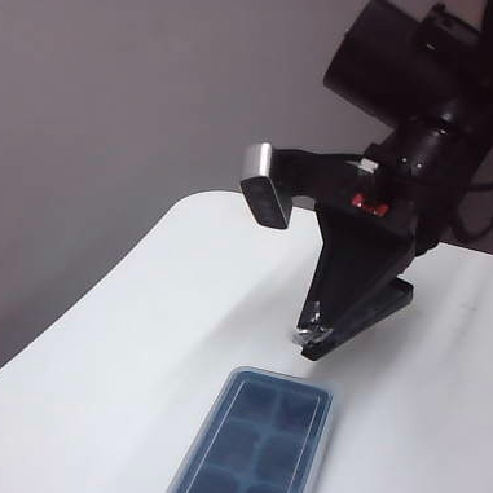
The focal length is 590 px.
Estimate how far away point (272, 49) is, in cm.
111.7
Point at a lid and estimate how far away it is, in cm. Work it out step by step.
Pixel: (242, 484)
Edges: (196, 438), (312, 479)
Span in the image = sqrt((312 - 196)^2 + (479 - 438)^2) = 123 px
Real span: about 6.7 cm
Distance from the camera = focal length * real span / span in the image = 590 * 6.7 / 123 = 32.1 cm
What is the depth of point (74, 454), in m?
0.357
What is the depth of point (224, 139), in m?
1.081
